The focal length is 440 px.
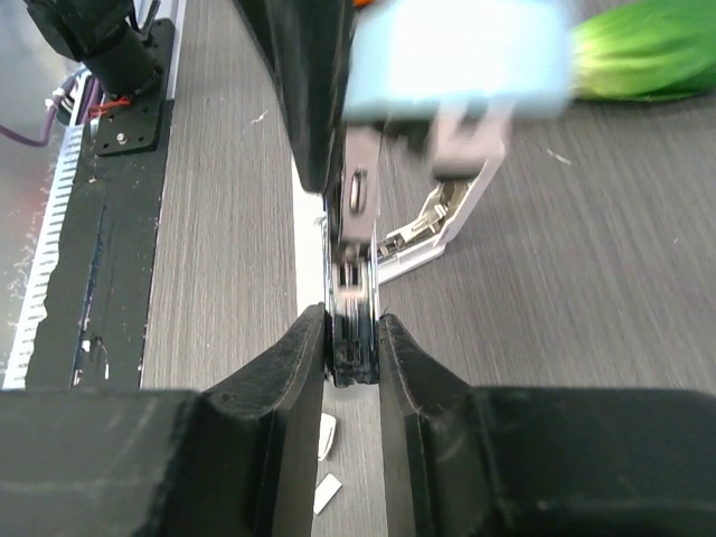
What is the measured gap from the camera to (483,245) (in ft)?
1.174

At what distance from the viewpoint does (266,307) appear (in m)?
0.366

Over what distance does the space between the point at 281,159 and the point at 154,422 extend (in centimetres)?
41.6

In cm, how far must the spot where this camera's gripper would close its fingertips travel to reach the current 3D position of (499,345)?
20.9

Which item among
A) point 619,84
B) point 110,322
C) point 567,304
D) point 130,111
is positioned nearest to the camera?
point 567,304

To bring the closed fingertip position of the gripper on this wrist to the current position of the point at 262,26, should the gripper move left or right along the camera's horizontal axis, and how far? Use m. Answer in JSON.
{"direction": "left", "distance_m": 0.020}

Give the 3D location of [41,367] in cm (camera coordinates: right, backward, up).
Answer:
(-27.3, -37.3, -8.6)

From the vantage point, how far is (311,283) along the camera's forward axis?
0.369m

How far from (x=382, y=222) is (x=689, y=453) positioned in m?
0.354

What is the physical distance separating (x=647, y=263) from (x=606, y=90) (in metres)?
0.149

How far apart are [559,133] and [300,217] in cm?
24.4

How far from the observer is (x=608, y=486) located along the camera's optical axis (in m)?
0.030

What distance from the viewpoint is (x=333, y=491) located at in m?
0.301

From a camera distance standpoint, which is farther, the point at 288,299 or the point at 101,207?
the point at 101,207

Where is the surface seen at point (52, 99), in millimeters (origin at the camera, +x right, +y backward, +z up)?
(-359, -506, 197)

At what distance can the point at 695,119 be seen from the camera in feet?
1.228

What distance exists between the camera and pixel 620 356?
0.308 metres

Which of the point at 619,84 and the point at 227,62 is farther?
the point at 227,62

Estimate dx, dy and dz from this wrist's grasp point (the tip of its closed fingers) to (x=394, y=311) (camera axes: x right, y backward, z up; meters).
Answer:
(0.030, -0.198, -0.016)

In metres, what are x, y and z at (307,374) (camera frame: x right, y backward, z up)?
(-0.011, -0.091, -0.022)

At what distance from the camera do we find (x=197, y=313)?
37.4 centimetres

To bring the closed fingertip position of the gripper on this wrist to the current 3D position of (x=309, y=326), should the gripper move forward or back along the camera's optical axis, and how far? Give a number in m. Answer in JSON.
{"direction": "back", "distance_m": 0.024}

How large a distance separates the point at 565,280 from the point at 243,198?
0.951 ft

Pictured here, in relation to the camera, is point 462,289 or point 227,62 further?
point 227,62

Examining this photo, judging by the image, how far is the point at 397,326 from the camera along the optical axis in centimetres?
12.6

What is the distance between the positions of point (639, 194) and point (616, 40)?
12.4 centimetres

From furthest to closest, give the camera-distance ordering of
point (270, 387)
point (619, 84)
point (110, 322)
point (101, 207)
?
point (101, 207), point (110, 322), point (619, 84), point (270, 387)
